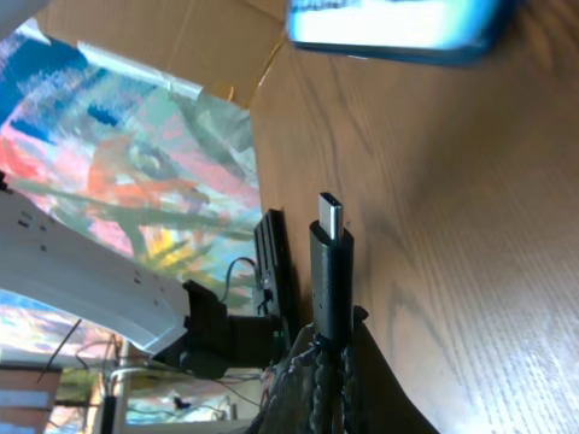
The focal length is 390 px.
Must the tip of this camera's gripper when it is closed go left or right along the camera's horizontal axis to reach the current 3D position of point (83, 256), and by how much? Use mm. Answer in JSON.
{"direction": "left", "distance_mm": 186}

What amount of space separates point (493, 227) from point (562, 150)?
7.2 centimetres

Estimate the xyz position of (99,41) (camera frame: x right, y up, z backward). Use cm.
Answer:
(-34.2, 31.9, -73.6)

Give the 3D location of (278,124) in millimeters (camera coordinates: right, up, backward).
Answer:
(-19, 165, -705)

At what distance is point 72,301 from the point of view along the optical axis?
353mm

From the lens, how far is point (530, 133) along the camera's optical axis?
276 millimetres

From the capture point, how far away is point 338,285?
80 mm

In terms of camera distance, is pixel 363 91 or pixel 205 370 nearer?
pixel 205 370

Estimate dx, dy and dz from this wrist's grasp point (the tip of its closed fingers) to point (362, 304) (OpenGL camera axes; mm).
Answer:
(69, -57, -310)

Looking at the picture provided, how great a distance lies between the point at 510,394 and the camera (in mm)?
251

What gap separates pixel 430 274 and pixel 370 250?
8.6cm

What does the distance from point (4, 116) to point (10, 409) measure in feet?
4.629

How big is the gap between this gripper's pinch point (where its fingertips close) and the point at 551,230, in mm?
230

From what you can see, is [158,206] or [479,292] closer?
[479,292]

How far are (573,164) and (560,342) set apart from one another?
11.7cm

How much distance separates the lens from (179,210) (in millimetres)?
1149

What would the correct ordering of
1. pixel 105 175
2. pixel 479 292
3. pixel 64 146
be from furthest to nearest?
pixel 105 175 > pixel 64 146 > pixel 479 292

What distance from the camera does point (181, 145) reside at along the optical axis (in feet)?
3.175

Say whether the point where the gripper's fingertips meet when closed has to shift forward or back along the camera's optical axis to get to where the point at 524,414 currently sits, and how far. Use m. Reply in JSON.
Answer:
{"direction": "forward", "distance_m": 0.147}

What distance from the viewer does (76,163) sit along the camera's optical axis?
3.179 ft

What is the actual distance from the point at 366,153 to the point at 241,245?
914 millimetres

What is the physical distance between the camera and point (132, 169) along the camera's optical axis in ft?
3.306

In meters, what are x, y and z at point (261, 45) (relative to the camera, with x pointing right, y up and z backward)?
(-0.054, 0.338, -0.773)

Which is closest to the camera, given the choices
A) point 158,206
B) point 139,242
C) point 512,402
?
point 512,402

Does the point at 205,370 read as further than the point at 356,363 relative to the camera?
Yes

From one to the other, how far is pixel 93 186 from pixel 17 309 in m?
0.574

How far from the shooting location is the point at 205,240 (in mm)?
1278
